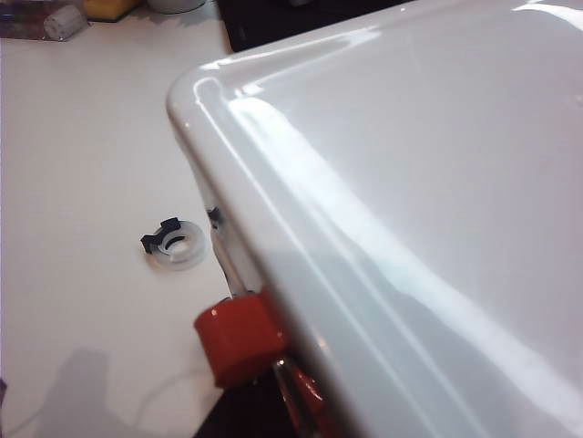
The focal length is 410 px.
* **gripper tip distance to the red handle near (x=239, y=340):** 47 mm
